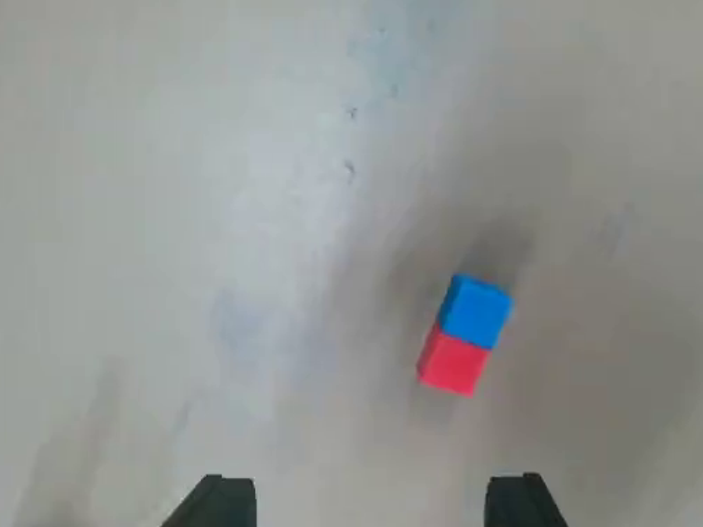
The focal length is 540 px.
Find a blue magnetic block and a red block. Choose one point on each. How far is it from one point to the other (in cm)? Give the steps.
Blue magnetic block: at (476, 308), depth: about 33.7 cm
Red block: at (451, 364), depth: about 34.5 cm
Offset across the image: about 3.9 cm
Depth offset = 34.5 - 33.7 = 0.8 cm
Straight-line distance = sqrt(offset across the image^2 + depth offset^2) = sqrt(3.9^2 + 0.8^2) = 4.0 cm
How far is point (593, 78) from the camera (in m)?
0.34
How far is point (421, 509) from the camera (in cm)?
40.7
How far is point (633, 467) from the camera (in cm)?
41.1
